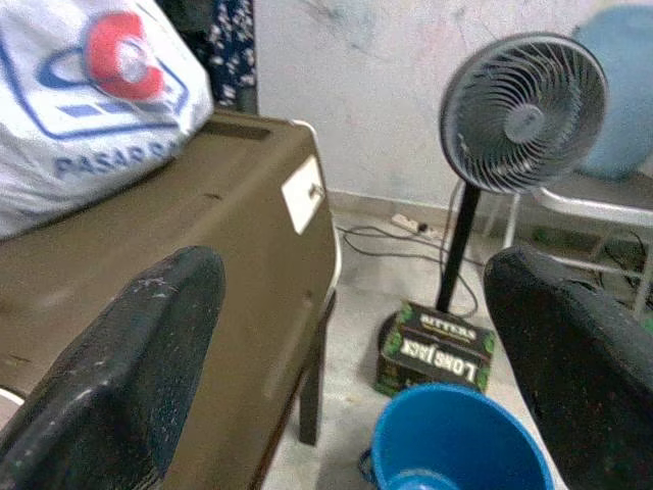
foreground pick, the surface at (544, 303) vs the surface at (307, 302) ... The surface at (544, 303).
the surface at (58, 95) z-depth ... 10.8 inches.
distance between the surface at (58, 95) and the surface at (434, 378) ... 32.7 inches.
